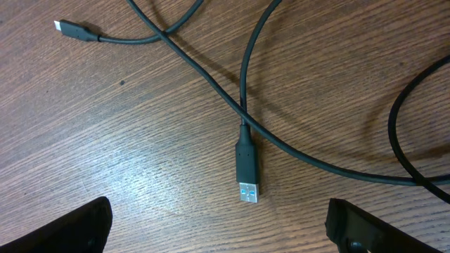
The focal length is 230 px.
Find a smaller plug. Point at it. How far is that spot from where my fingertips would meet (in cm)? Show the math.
Where the fingertips would meet: pixel (222, 209), depth ≈ 9.5 cm
Smaller plug: pixel (65, 27), depth ≈ 18.6 cm
Forward = object depth − fingertip depth = 18.6 − 9.5 = 9.1 cm
Right of the fingertips ≈ -13.0 cm
Down from the fingertips ≈ -11.6 cm
Straight-line distance = √(forward² + right² + down²) = √(9.1² + (-13.0)² + (-11.6)²) = 19.7 cm
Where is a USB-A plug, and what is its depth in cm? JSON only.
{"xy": [247, 189], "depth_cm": 14.4}
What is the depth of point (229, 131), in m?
0.157
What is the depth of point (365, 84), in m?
0.136
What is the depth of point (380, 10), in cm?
13.5
